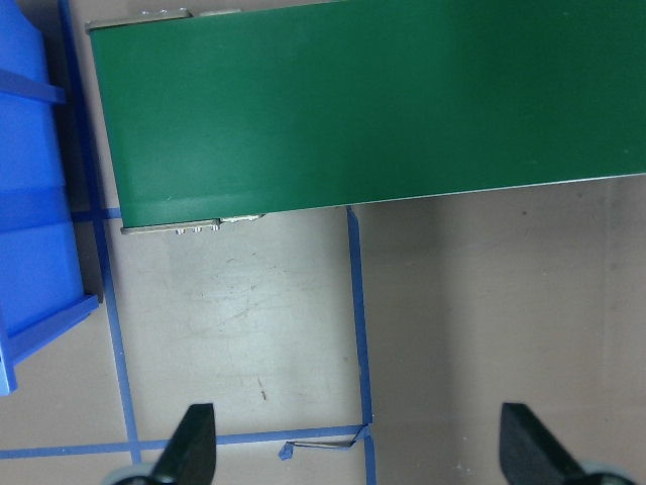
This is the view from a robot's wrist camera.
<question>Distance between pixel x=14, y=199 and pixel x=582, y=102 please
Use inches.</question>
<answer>17.3 in</answer>
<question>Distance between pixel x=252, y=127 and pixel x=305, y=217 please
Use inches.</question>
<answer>4.3 in</answer>
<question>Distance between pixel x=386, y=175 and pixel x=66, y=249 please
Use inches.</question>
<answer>11.6 in</answer>
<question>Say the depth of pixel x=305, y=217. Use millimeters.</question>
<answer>441 mm</answer>
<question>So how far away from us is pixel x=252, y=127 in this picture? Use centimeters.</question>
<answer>36.2 cm</answer>
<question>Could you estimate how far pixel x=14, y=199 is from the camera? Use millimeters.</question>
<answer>357 mm</answer>
